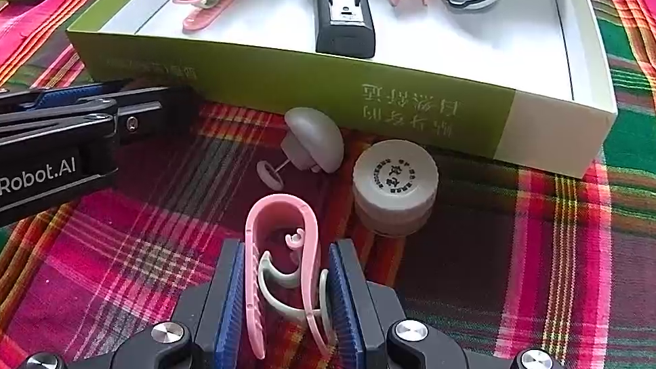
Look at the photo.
Is the green-rimmed white box tray at (495, 95) less or more of a hazard to an arm working on the right side of the view than to one on the left? more
Putting the pink clip at (276, 211) into the spot the white round cap at (396, 178) currently occupies means moving it which way in the image, right or left? right
Which way, right or left, should the view swing so the shot moves off the white round cap at (396, 178) and onto the pink clip at (276, 211)? left
